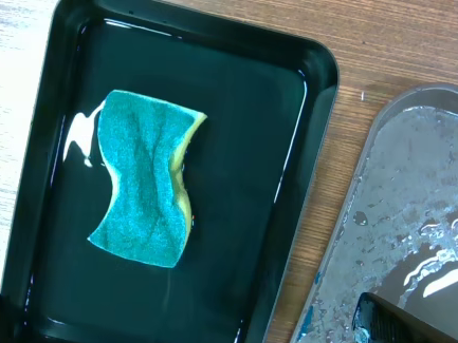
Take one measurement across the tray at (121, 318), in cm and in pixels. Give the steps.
True span ≈ 19.1 cm
Edge pixels: (22, 174), (295, 228)
Span in the image = √((295 − 22)² + (228 − 174)²) = 278 px
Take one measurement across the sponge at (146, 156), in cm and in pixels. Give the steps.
True span ≈ 11.1 cm
Edge pixels: (133, 259), (154, 99)
Span in the image = √((154 − 133)² + (259 − 99)²) = 161 px
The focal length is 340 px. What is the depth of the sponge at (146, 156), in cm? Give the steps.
Depth = focal length × true span / span in the image = 340 × 11.1 / 161 = 23.4 cm
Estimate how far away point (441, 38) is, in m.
0.252
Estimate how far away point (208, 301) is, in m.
0.275
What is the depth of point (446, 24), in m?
0.251
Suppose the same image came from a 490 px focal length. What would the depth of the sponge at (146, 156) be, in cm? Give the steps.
Depth = focal length × true span / span in the image = 490 × 11.1 / 161 = 33.8 cm
